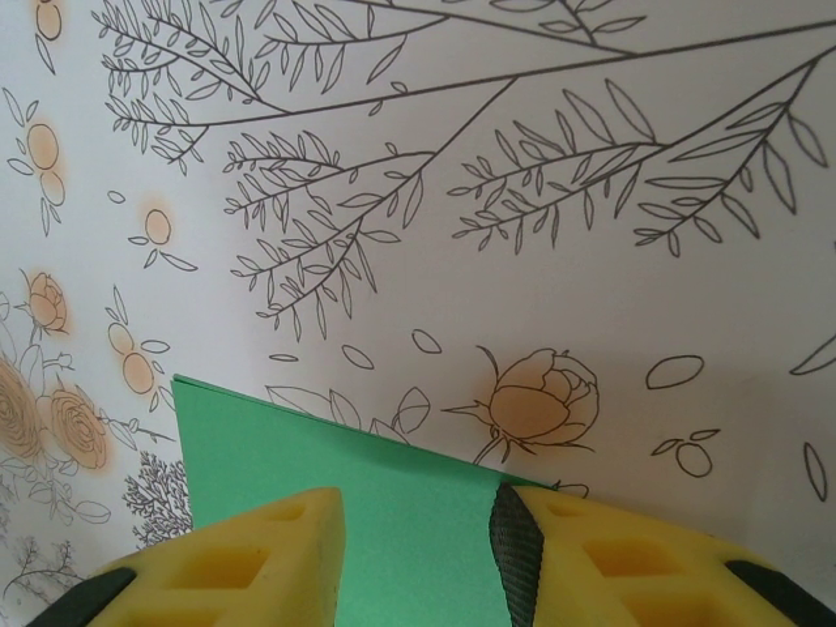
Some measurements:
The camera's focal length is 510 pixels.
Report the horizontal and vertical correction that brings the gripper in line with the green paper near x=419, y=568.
0.2 cm to the left, 2.1 cm down
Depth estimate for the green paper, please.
10.5 cm
